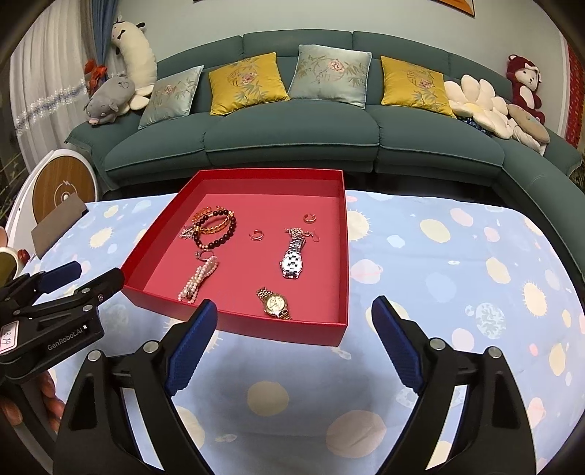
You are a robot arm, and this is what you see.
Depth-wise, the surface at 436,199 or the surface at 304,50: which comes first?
the surface at 436,199
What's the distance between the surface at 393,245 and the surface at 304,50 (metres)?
1.291 metres
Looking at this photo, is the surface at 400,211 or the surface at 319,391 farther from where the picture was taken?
the surface at 400,211
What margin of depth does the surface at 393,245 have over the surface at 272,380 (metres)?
0.105 metres
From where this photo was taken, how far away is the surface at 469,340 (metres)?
0.160 metres
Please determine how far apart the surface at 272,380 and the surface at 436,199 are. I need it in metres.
0.377 metres
